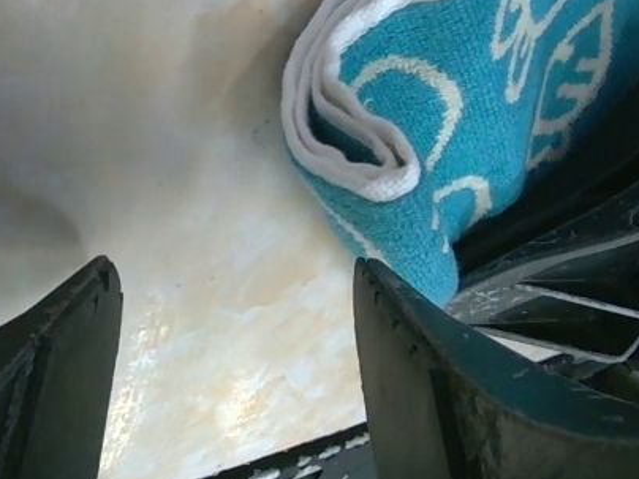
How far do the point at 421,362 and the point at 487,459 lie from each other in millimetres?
25

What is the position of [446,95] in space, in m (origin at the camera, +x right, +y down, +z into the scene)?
(0.033, -0.038, 0.183)

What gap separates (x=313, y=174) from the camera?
165 mm

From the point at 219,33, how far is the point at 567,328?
0.174 metres

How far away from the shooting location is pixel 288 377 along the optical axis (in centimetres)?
24.4

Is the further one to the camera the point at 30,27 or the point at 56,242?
the point at 56,242

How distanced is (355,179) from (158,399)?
0.091 meters

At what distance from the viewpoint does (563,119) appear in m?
0.242

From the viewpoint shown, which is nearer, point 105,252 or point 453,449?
point 453,449

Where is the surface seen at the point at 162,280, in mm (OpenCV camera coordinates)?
(-41, 10, 174)

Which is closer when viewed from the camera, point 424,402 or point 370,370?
point 424,402

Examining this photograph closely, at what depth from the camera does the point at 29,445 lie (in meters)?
0.081

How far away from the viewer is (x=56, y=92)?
125 mm

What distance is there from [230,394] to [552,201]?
124mm

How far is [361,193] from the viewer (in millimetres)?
161

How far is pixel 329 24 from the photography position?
15.9 cm

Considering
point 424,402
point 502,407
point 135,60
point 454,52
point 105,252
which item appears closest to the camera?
point 502,407

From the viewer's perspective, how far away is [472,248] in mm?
239

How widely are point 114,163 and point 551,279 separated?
159 millimetres

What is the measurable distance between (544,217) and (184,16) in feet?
0.481

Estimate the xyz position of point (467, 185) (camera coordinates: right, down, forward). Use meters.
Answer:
(0.045, -0.017, 0.217)

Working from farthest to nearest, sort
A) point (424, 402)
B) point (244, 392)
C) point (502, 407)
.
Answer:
point (244, 392) → point (424, 402) → point (502, 407)

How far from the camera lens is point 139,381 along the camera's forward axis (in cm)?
18.8
